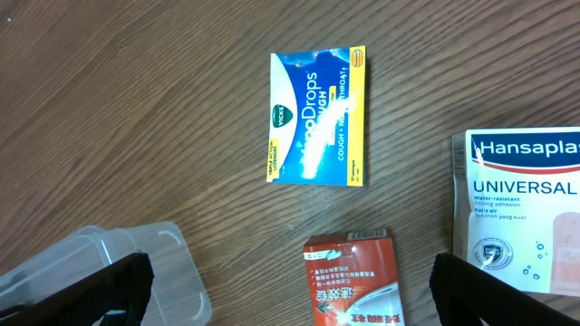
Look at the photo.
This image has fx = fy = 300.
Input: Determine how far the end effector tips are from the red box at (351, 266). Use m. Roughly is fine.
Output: 0.15
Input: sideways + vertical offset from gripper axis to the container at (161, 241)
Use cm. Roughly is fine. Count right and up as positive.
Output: [-12, -11]
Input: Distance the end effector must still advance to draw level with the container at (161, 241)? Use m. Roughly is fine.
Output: 0.15
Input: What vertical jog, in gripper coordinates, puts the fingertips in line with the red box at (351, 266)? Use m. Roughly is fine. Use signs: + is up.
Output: -0.10
